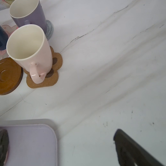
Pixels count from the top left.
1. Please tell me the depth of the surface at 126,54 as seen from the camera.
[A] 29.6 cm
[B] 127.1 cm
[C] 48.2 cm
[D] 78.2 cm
A
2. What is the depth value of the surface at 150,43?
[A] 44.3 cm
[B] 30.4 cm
B
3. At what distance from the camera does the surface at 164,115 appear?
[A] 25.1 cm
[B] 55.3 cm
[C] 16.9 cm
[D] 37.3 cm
A
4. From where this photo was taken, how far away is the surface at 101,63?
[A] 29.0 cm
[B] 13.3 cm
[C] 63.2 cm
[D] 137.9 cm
A
